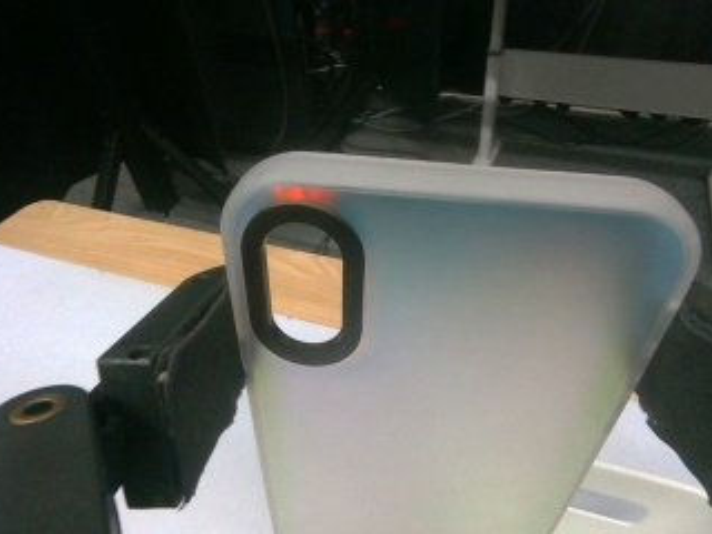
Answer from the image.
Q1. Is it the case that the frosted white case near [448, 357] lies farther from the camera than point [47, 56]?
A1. no

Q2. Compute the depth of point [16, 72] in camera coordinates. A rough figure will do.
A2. roughly 121 cm

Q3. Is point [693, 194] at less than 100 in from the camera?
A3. yes

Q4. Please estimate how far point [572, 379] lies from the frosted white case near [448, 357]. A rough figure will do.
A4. roughly 2 cm

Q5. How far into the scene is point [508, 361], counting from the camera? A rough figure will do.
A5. roughly 8 cm

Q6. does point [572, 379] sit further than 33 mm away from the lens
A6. yes

